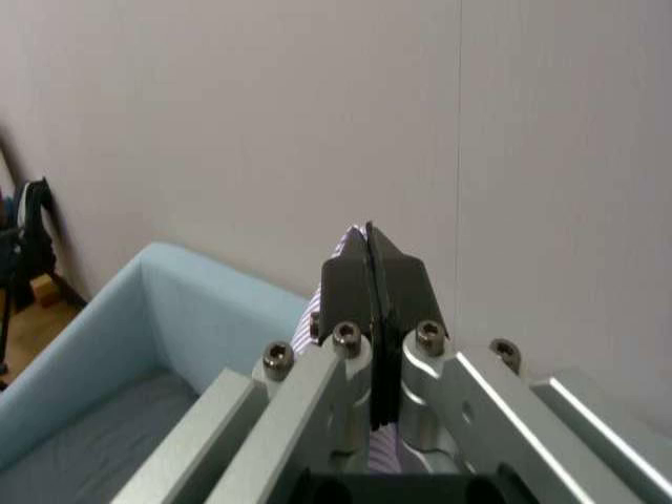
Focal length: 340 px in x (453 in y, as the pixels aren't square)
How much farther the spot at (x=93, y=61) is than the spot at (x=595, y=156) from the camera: 0.894 metres.
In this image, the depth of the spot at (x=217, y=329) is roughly 1.083 metres.
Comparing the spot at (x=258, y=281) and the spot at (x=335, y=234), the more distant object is the spot at (x=258, y=281).
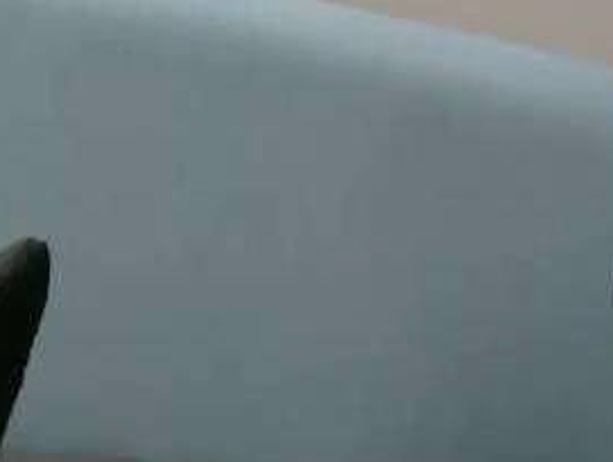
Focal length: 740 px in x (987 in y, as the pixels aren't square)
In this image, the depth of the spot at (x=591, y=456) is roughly 0.815 metres.
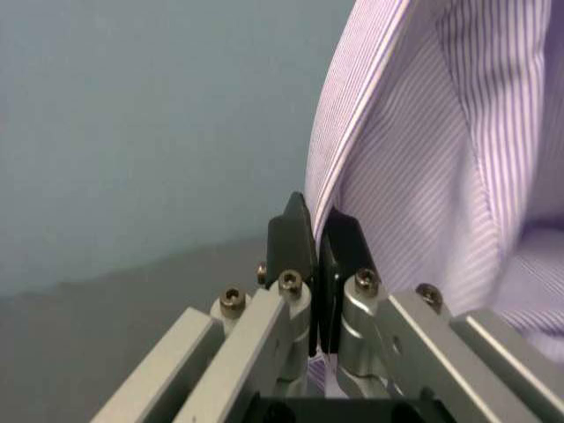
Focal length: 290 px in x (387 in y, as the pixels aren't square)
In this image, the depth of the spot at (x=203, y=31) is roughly 0.401 metres.
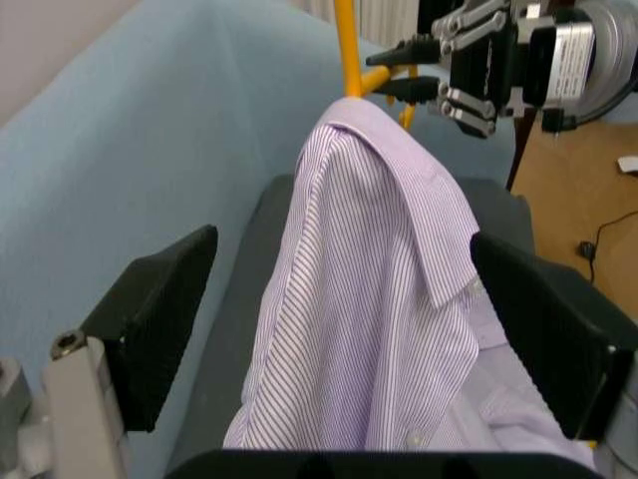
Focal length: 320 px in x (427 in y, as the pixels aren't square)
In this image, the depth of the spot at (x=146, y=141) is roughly 0.491 metres.
